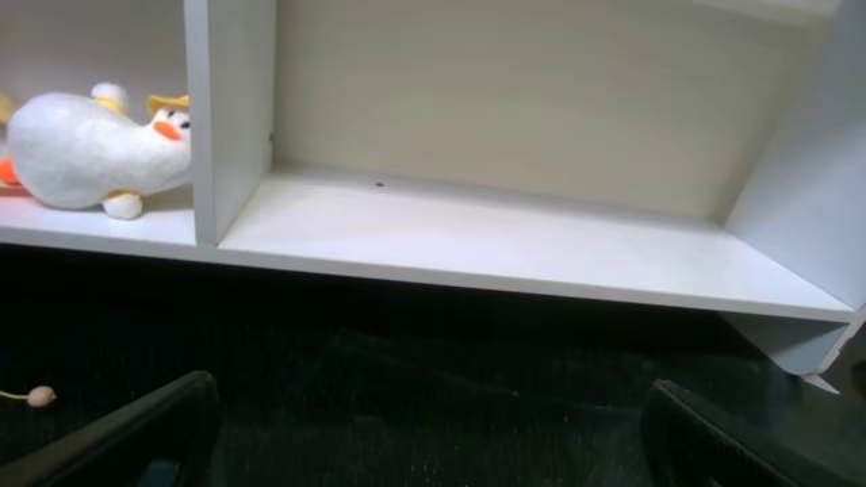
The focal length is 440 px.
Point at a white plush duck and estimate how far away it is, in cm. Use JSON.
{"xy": [91, 160], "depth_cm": 27.7}
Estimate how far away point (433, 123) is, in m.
0.466
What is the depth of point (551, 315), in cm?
45.9
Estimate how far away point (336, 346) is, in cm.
36.3
